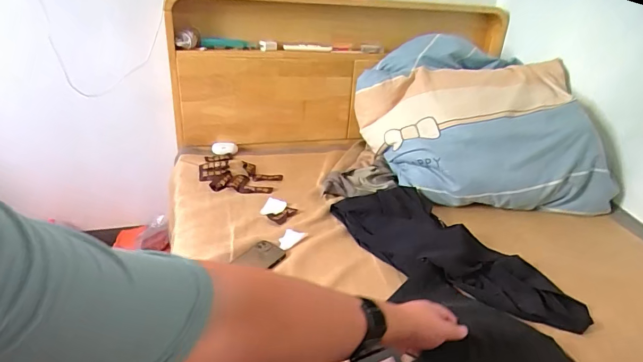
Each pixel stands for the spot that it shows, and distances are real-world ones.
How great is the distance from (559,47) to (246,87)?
1.026 m

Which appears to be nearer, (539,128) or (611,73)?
(539,128)

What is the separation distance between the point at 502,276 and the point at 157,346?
75.1 centimetres

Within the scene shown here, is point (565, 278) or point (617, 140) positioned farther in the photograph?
point (617, 140)

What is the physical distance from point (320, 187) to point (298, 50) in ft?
1.559

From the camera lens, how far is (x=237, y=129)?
129.8 cm

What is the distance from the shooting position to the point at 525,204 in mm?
1067

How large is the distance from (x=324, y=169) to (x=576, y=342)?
79.6cm

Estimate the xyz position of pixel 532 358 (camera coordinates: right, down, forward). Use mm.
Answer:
(322, 270, 611)

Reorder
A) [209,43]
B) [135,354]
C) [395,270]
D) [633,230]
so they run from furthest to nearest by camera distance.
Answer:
[209,43] > [633,230] > [395,270] > [135,354]

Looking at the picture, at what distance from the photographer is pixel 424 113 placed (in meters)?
1.151

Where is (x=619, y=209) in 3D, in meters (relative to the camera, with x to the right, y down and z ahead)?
(0.792, 0.075, 1.061)

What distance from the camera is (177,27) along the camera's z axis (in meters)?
1.152

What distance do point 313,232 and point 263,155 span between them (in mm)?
460

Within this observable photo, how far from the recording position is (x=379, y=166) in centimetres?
123.8

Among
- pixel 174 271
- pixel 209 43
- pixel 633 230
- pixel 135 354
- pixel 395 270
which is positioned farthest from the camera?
pixel 209 43

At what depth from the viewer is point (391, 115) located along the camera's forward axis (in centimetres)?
118.0

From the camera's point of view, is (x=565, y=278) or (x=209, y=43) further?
(x=209, y=43)

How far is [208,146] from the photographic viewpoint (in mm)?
1297

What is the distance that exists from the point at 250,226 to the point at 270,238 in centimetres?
8.6

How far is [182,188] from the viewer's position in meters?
1.119

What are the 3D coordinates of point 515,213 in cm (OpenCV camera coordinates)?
(52.2, 8.7, 107.6)

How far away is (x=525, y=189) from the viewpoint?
104.7 centimetres
